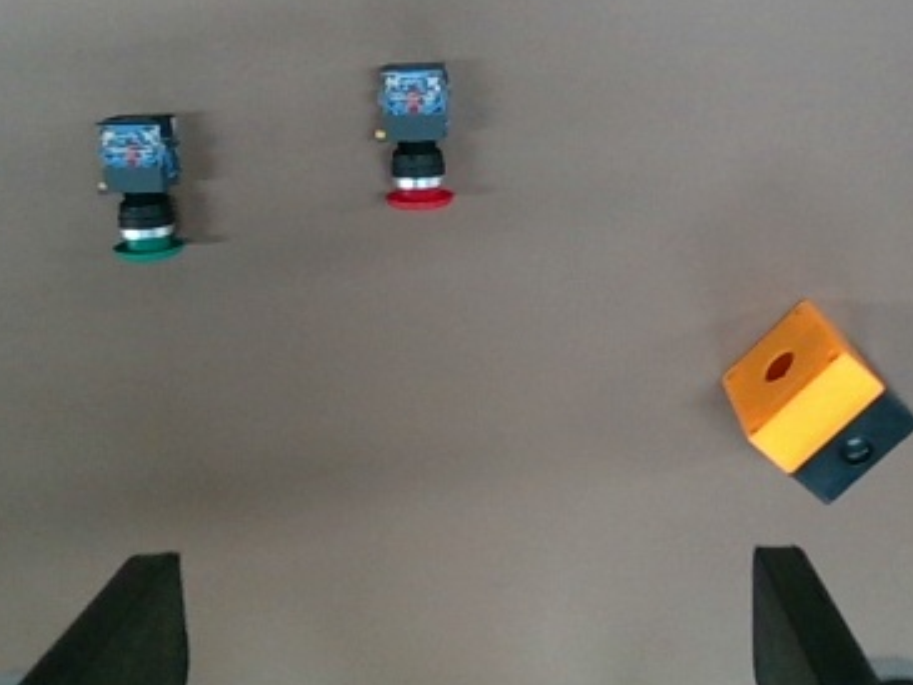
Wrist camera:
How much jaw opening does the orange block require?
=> Approximately 0.074 m.
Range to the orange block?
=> That's 0.523 m.
